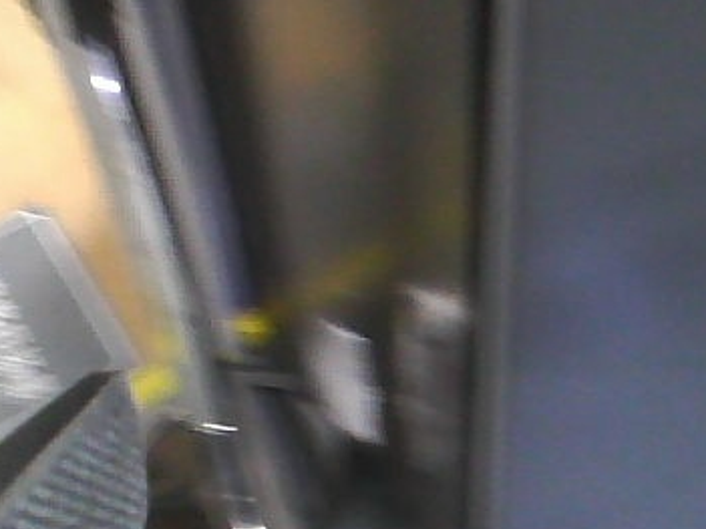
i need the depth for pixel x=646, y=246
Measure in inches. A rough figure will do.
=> About 23 inches
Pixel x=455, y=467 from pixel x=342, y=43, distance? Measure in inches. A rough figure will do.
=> About 18 inches
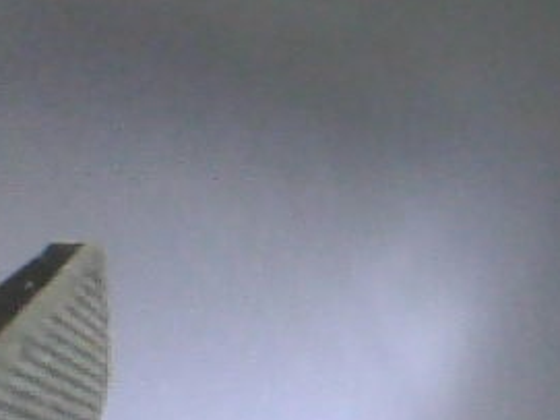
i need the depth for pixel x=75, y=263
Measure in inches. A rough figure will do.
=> About 4 inches
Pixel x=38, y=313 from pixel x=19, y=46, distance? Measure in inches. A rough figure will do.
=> About 14 inches
